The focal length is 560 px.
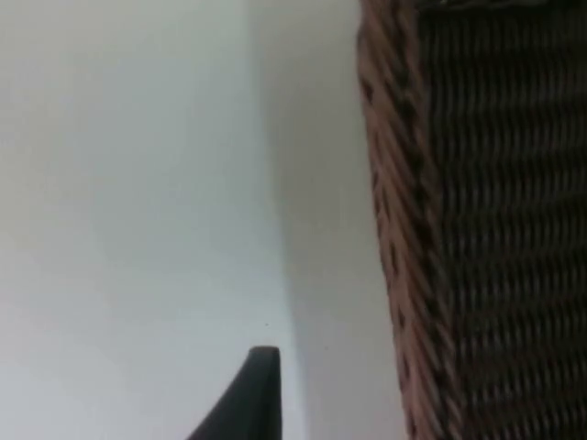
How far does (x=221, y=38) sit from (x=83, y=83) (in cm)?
5.9

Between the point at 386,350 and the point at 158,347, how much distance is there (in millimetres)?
102

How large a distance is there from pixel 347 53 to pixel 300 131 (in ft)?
0.137

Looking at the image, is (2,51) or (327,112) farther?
(327,112)

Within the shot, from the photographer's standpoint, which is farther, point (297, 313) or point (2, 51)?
point (297, 313)

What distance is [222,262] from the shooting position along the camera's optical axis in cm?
23.6

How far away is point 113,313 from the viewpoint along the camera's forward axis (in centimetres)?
22.4

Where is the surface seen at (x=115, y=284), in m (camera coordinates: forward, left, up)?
(0.224, 0.072, -0.022)

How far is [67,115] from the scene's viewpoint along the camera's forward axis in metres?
0.219

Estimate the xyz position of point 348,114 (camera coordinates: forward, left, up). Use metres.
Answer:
(0.252, -0.023, 0.052)

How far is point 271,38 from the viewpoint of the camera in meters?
0.242

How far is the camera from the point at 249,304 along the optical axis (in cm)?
24.0

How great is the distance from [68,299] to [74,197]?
0.130 ft

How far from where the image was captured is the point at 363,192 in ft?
0.834

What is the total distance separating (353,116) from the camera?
0.829 ft

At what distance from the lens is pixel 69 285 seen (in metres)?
0.219

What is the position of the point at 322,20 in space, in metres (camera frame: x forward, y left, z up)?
(0.249, -0.011, 0.092)

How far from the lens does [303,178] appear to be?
24.6 centimetres

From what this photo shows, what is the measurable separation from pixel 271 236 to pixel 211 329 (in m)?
0.046

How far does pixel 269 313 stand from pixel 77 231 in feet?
0.277
